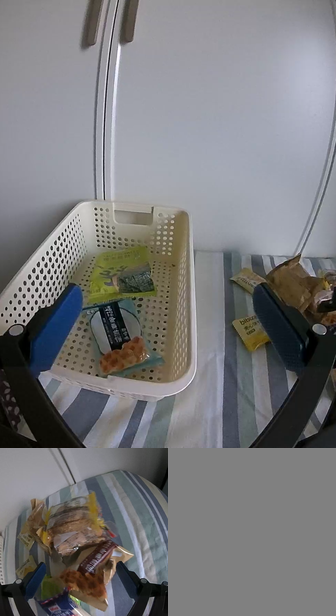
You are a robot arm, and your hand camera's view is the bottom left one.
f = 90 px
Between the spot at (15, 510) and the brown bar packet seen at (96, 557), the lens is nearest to the brown bar packet seen at (96, 557).
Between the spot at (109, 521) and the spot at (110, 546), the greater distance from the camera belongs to the spot at (109, 521).
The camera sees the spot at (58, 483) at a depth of 0.202 m.
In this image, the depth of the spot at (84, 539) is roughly 0.095 m.
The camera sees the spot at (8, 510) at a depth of 0.195 m.
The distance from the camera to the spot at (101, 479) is 0.197 m.
